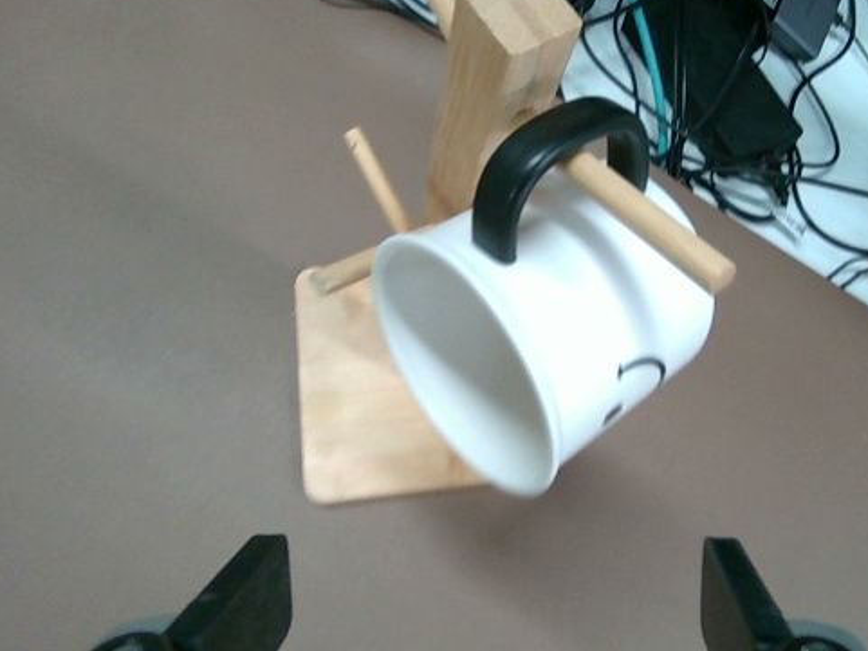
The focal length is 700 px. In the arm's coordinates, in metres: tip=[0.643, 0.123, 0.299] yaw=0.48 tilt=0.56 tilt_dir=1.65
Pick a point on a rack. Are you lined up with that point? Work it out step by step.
Rack: at (376, 417)
Where the gripper would land: (412, 607)
Offset right in the image ≈ -0.032 m
Offset up in the image ≈ 0.117 m
Image right, in the arm's axes = (cos(yaw), sin(yaw)) = (cos(0.48), sin(0.48)) = (0.887, 0.462)
Image up, in the arm's axes = (-sin(yaw), cos(yaw)) = (-0.462, 0.887)
Move = offset right * image right + offset up * image up = -0.032 * (0.887, 0.462) + 0.117 * (-0.462, 0.887) = (-0.082, 0.089) m
Target = tip + move = (0.643, 0.123) + (-0.082, 0.089) = (0.561, 0.212) m
Distance to move = sqrt((-0.082)^2 + 0.089^2) = 0.121 m
Lined up (within 0.02 m)? 0.121 >= 0.02, so no
